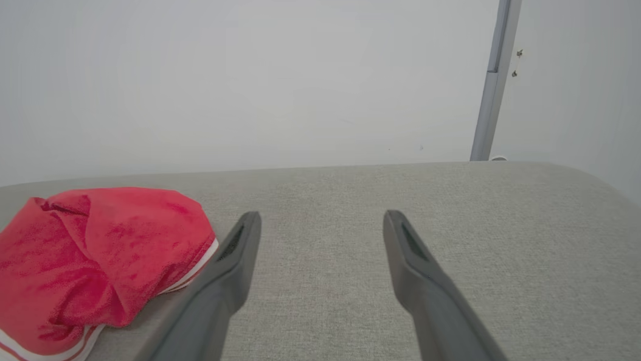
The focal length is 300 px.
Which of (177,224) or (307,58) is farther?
(307,58)

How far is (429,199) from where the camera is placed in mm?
357

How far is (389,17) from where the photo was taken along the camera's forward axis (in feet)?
1.648

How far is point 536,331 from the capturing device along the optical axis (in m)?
0.213

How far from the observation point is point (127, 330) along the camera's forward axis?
236mm

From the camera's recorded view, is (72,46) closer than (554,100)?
Yes

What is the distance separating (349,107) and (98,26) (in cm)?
47.8

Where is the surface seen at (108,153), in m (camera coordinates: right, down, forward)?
(-0.460, -0.059, 0.643)

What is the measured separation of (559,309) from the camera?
8.88 inches

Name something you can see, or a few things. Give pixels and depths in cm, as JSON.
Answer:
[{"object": "garment", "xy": [79, 259], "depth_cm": 22.8}]

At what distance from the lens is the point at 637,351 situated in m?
0.195

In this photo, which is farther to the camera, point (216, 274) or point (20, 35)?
point (20, 35)

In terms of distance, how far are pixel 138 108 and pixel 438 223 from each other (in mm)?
588

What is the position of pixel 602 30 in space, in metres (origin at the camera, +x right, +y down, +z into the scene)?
(0.539, -0.286, 0.554)

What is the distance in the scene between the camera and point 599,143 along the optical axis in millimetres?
671

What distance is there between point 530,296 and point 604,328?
0.154 feet

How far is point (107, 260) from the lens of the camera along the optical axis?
0.210 metres

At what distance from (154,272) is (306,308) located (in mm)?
117
